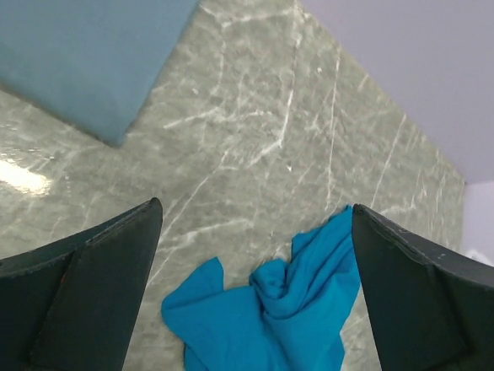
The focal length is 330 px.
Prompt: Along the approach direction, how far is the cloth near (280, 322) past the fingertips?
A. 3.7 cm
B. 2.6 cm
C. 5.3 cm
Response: B

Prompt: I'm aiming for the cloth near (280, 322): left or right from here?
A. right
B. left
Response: A

